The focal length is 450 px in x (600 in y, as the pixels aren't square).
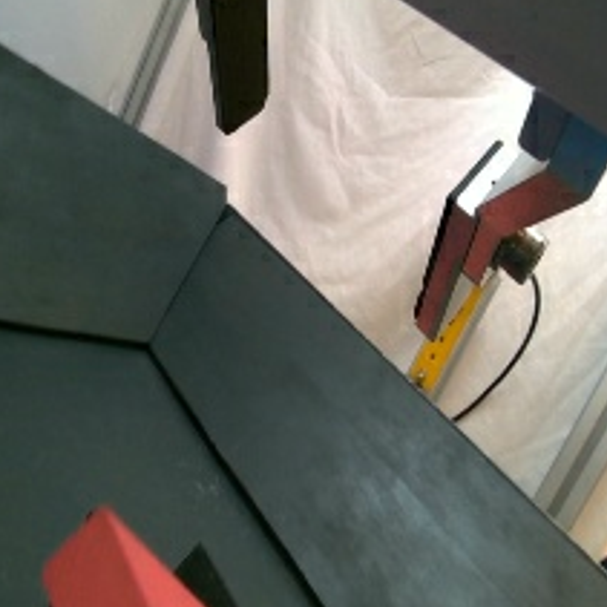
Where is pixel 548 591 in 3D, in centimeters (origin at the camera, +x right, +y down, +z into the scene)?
(21.4, 18.9, 39.7)

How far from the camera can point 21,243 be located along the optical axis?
42.8 centimetres

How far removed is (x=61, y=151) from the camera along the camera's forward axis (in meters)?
0.472

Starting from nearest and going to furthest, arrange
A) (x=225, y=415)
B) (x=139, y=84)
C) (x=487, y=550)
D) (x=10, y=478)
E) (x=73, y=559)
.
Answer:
(x=73, y=559)
(x=10, y=478)
(x=487, y=550)
(x=225, y=415)
(x=139, y=84)

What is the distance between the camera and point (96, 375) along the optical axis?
0.451 meters

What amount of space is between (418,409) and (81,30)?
886 millimetres

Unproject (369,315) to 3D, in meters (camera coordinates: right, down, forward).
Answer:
(0.096, 0.012, 0.660)

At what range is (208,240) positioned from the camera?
0.650m

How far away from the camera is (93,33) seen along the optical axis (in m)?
0.931

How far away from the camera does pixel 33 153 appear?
1.460 feet

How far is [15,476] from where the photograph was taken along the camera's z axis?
308 millimetres

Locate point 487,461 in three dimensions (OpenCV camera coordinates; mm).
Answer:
(188, 121, 464)

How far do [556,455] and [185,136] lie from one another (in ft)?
2.501

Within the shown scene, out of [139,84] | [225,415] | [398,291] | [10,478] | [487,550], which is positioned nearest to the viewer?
[10,478]

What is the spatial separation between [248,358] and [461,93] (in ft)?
1.460

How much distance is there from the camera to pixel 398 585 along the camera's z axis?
0.399 m

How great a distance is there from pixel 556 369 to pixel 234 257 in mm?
417

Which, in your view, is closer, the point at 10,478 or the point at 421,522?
the point at 10,478

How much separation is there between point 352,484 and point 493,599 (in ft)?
0.463

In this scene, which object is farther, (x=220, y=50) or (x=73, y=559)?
(x=73, y=559)

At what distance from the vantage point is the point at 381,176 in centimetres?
70.1

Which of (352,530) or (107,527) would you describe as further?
(352,530)

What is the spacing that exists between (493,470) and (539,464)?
4.23 inches
